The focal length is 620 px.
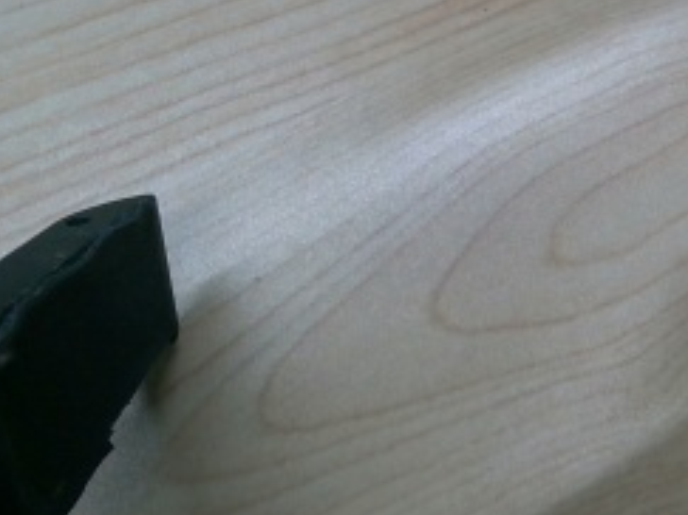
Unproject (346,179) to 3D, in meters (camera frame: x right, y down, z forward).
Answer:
(0.001, -0.014, 0.111)

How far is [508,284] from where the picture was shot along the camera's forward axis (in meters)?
0.101

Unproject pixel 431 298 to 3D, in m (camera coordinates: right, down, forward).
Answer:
(0.015, 0.007, 0.101)

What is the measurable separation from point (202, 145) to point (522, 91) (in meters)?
0.061

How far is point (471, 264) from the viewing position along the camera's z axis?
102 mm

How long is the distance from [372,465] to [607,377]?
0.039m

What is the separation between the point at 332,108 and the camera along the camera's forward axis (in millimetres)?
117

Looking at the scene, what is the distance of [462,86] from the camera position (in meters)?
0.116

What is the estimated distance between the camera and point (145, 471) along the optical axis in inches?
3.81

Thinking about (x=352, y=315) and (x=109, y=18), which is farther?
(x=109, y=18)

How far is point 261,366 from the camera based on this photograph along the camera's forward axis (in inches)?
3.96

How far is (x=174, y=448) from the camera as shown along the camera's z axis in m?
0.097

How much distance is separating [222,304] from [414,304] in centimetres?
3.2

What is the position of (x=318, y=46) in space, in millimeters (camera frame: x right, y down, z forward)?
(-5, -42, 122)

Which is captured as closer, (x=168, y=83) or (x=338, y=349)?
(x=338, y=349)

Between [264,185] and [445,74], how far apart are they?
4.1cm

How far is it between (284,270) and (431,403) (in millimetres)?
33

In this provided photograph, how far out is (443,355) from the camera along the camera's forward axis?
98mm

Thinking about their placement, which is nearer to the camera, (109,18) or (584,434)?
(584,434)

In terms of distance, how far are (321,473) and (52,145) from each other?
0.077 meters

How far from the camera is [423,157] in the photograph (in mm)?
111
